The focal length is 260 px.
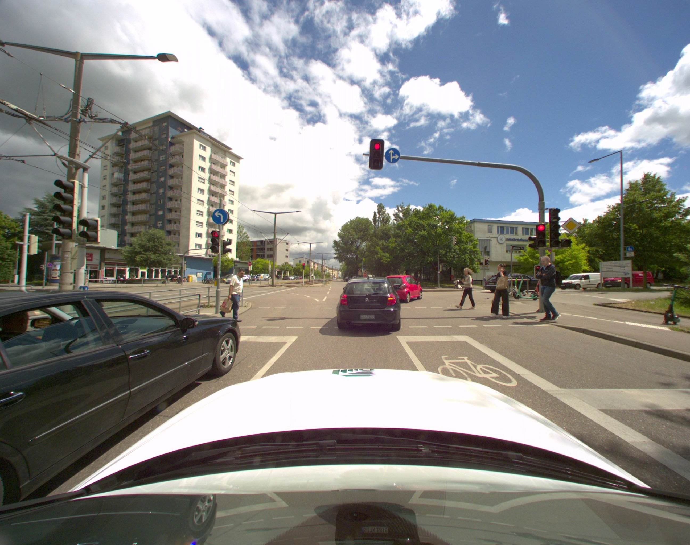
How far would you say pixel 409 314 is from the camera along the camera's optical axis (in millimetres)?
9359

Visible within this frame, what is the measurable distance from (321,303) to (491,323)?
26.0 ft

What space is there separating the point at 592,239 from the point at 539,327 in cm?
2053

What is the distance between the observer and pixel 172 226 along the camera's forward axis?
61724 millimetres

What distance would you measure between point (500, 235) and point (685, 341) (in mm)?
41808

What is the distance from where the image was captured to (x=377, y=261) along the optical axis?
159 feet

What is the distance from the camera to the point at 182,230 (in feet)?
205

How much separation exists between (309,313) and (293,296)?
8044 millimetres

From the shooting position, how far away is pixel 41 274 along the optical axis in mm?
41542

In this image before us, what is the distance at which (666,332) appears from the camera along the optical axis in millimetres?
6092

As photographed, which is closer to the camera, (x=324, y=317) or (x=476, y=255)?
(x=324, y=317)

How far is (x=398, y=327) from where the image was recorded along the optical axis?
6.90 m

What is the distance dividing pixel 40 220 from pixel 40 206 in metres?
5.15

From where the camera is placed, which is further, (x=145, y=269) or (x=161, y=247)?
(x=145, y=269)

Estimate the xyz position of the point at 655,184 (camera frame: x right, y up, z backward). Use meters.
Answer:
(22.39, 6.23, -18.92)

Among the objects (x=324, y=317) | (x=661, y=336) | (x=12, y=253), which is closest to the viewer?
(x=661, y=336)

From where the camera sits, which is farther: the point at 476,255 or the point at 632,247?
the point at 476,255

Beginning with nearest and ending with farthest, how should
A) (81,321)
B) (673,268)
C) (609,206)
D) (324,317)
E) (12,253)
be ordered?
1. (81,321)
2. (324,317)
3. (609,206)
4. (12,253)
5. (673,268)

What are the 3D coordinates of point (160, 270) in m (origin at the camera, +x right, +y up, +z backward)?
(-38.93, 0.09, -53.17)

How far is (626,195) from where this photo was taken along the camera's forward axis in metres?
19.6

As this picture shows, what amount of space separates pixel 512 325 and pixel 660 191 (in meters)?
21.9

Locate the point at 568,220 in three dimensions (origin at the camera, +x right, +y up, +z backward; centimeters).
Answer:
(765, 174, -904)

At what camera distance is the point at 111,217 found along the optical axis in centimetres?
7114
